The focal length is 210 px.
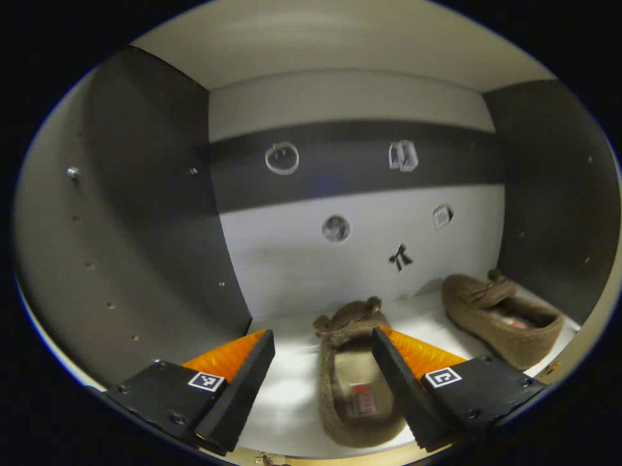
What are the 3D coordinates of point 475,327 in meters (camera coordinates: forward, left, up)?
(0.162, -0.193, -0.127)

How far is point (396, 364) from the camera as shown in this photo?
0.262 feet

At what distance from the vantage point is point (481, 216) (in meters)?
0.266

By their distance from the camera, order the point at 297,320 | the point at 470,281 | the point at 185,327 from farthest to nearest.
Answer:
the point at 297,320
the point at 470,281
the point at 185,327

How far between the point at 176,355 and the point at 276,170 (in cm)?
26.5

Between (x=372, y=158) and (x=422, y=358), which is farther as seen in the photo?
(x=372, y=158)

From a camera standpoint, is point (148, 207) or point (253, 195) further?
point (253, 195)

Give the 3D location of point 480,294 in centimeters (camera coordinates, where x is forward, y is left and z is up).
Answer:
(16.8, -19.3, -8.0)

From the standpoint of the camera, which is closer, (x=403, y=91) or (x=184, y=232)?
(x=184, y=232)

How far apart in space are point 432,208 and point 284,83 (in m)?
0.303

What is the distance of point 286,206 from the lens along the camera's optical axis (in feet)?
0.896

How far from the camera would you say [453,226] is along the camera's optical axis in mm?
274

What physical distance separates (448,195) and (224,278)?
353mm

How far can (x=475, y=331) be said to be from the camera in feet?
0.533

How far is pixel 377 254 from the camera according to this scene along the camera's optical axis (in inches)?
11.36

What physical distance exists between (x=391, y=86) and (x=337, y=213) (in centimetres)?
24.0

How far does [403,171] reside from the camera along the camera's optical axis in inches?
10.03

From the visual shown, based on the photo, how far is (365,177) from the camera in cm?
26.0

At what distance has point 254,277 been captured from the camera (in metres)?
0.298

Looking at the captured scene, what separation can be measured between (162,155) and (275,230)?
18.2 centimetres

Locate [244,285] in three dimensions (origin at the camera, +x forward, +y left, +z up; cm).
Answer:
(30.2, 10.4, -9.3)

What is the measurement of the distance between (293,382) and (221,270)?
0.186 meters

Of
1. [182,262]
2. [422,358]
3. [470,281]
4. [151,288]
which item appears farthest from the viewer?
[470,281]
